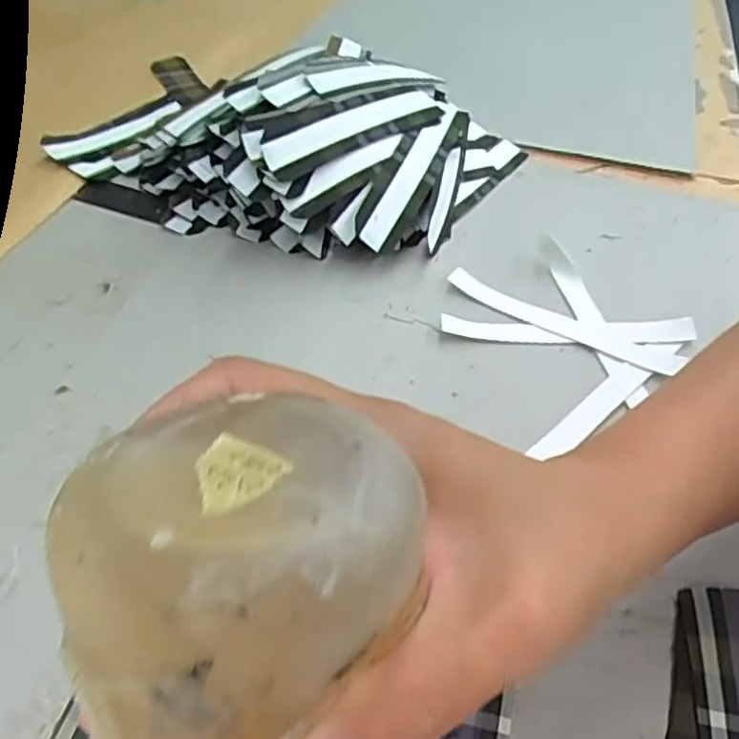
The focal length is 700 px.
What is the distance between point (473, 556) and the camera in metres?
0.16

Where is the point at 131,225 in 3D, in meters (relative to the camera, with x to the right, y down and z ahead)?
(-0.155, -0.093, 0.456)

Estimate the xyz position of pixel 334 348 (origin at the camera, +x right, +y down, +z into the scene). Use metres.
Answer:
(-0.019, -0.012, 0.381)

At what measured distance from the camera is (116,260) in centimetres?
42.8

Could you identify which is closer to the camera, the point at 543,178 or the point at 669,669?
the point at 669,669

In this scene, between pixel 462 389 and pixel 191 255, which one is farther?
pixel 191 255

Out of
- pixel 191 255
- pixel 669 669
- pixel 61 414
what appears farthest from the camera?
pixel 191 255

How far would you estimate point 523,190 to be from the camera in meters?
0.50

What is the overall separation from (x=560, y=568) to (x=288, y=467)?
0.07 m

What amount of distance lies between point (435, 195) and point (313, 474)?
0.34 meters

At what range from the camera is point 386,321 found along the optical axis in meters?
0.40

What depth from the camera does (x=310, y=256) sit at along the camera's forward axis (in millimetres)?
433

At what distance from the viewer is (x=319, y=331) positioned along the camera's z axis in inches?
15.38

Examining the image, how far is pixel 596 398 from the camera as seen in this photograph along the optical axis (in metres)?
0.36

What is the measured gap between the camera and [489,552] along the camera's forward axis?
15.8 cm

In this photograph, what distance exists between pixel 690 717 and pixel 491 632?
157mm

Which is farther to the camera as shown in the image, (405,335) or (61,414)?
(405,335)

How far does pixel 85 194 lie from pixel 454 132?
25.1 cm

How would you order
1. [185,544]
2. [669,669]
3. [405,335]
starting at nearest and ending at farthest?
1. [185,544]
2. [669,669]
3. [405,335]

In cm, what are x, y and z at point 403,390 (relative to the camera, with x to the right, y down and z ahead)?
(1.8, 1.1, 36.7)

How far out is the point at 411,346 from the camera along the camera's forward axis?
1.259ft

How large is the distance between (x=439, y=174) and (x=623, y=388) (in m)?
0.18

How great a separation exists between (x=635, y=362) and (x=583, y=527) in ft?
0.76
